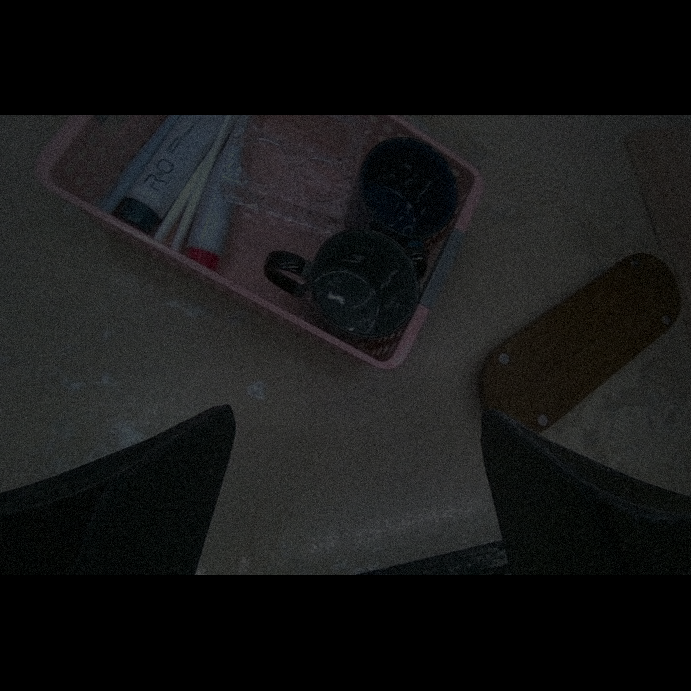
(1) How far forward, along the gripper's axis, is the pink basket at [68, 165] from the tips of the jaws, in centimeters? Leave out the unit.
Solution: 21.4
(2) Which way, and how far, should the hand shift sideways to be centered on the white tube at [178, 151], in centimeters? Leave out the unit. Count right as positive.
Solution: -16.7
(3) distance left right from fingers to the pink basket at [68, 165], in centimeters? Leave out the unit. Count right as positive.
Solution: -21.5
